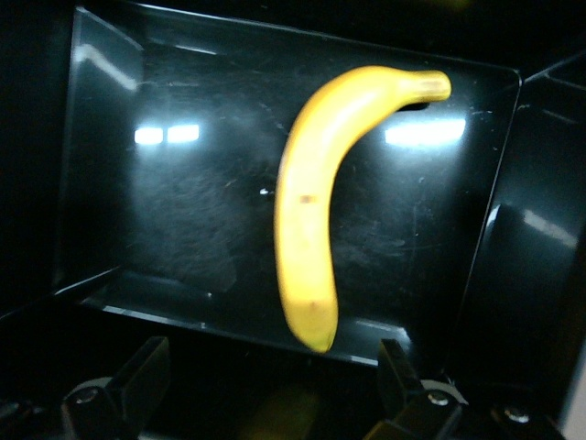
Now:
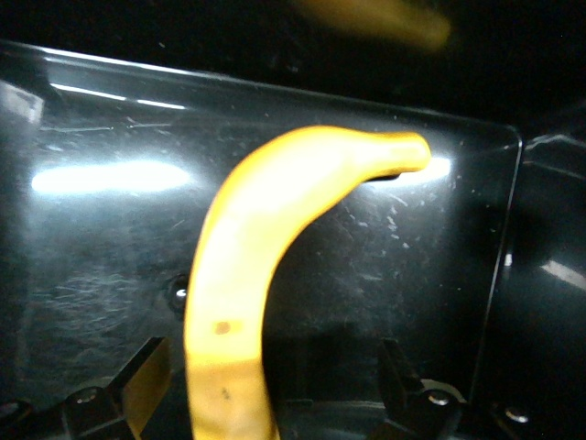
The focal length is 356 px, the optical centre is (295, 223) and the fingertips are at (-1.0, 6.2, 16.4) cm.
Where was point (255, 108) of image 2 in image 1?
[322, 54]
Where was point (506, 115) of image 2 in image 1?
[512, 58]
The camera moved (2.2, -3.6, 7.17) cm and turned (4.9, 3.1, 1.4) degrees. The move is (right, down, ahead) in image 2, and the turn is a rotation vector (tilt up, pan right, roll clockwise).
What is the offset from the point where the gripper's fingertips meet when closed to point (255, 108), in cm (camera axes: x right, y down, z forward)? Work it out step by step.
Same point in image 1: (322, 54)
Lens distortion: small
Without the rotation = (322, 54) rotated by (-4.9, -3.1, -1.4) degrees = (298, 90)
Shift in x = 298 - 255 = 43 px
Pixels from centre = 298 - 295 = 3 px
Depth = (focal length · move right - pixels from centre · move ahead) / shift = (356 · 2.2 - 3 · 7.17) / 43 = (783.2 - 21.51) / 43 = 761.69 / 43 = 17.7 cm
Right of the camera = (x - centre x) · depth / focal length = (255 - 295) · 17.7 / 356 = -2.0 cm
Down from the camera = (y - centre y) · depth / focal length = (108 - 223) · 17.7 / 356 = -5.7 cm
From the fingertips = (right, down, depth) - fingertips = (-2.0, -5.7, 17.7) - (-1.0, 6.2, 16.4) = (-1.0, -11.9, 1.3) cm
Would the fingertips close on that exact spot? no
